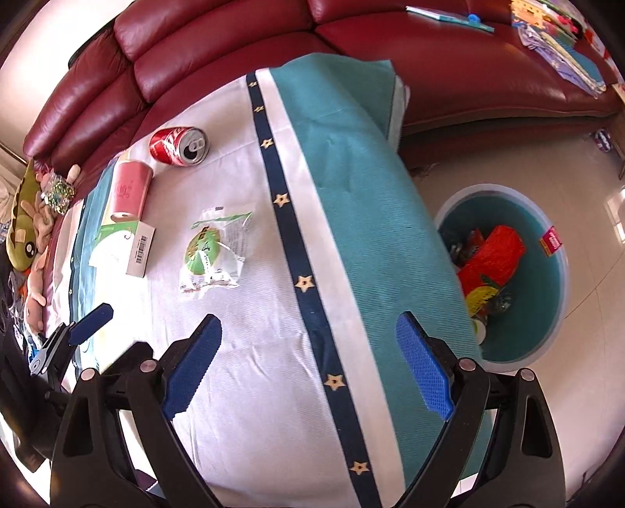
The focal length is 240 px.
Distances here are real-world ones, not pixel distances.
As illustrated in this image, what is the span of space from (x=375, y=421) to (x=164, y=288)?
10.46 inches

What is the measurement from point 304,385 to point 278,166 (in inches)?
8.85

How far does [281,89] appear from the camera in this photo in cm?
31.3

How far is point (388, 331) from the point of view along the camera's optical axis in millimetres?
178

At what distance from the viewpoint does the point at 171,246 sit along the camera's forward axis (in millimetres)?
266

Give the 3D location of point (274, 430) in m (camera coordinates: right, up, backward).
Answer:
(-0.031, -0.161, -0.172)

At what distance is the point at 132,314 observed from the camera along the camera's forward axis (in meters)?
0.253

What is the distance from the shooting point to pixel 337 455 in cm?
15.2

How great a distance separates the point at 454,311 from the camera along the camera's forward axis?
0.167m

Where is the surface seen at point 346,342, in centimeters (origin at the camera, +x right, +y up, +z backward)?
(3.0, -7.3, -18.4)

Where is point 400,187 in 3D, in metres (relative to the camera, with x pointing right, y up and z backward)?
(0.087, 0.061, -0.211)

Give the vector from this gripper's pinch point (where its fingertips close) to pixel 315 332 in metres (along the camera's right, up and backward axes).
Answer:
(0.004, -0.031, -0.064)

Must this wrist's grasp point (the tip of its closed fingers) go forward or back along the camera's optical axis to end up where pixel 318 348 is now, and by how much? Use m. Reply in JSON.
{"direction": "forward", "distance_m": 0.059}

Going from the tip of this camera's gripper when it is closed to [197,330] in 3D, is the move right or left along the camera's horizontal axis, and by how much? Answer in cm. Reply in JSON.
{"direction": "left", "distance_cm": 5.1}

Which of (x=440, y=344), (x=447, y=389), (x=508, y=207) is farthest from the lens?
(x=508, y=207)

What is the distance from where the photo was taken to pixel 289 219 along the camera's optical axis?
23.2 centimetres

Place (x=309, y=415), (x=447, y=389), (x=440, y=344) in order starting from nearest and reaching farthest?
1. (x=447, y=389)
2. (x=440, y=344)
3. (x=309, y=415)

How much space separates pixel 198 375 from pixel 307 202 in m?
0.186

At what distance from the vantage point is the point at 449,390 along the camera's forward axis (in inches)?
2.35

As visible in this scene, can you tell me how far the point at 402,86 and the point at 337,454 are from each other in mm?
552

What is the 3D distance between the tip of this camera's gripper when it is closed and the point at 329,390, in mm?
91

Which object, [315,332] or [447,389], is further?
[315,332]

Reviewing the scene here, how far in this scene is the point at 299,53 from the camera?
19.41 inches

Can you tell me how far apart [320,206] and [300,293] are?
0.085 metres

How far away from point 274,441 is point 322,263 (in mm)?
175

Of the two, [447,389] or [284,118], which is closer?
[447,389]

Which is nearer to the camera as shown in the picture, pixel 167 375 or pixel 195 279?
pixel 167 375
